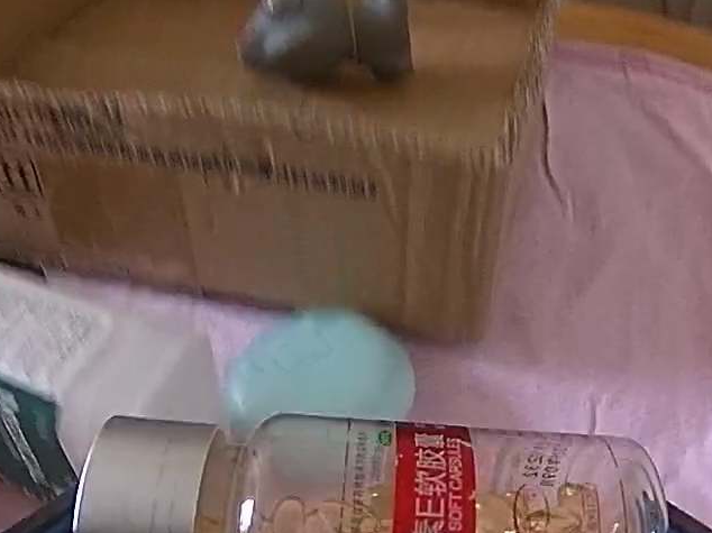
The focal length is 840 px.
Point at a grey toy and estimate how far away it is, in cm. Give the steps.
Position in the image: (308, 25)
Opposite edges: (241, 31), (407, 26)
Apparent size = sqrt((407 - 241)**2 + (31 - 26)**2) = 166 px
Actual size ~ 6.9 cm
Depth = focal length * actual size / apparent size = 840 * 6.9 / 166 = 34.9 cm
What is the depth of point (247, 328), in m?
0.282
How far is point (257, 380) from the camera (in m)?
0.245
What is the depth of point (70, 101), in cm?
23.8
